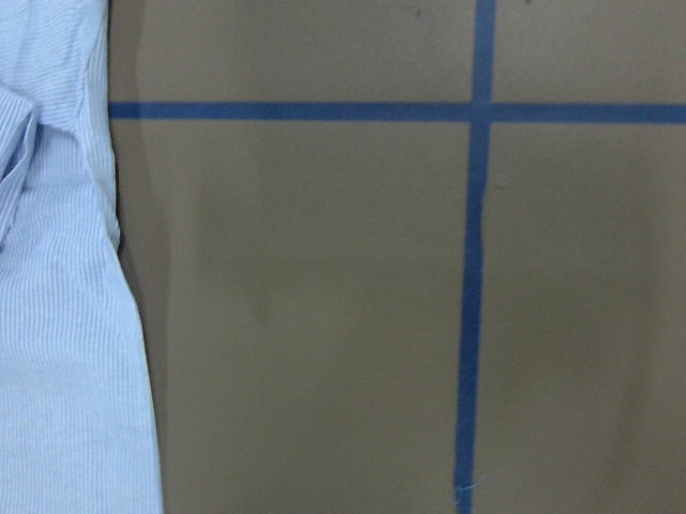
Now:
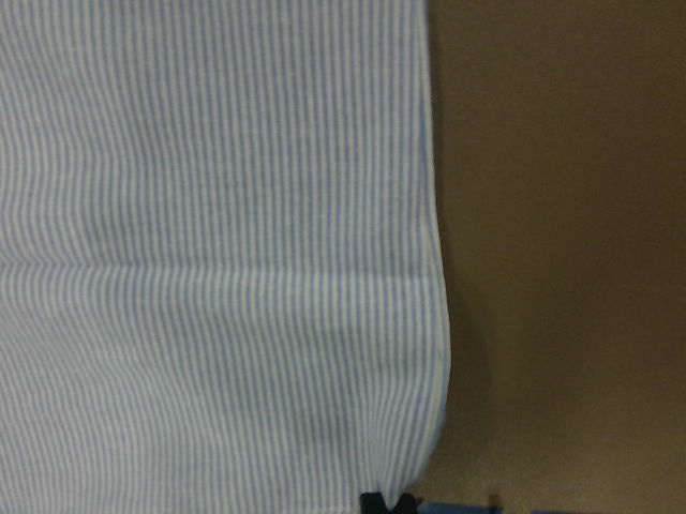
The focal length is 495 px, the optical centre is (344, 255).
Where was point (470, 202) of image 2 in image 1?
out of view
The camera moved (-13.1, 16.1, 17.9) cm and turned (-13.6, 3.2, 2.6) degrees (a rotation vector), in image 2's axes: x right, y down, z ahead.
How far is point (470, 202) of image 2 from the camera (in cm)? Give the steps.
Match in image 1: out of view, so can't triangulate
Depth ≈ 13.5 cm
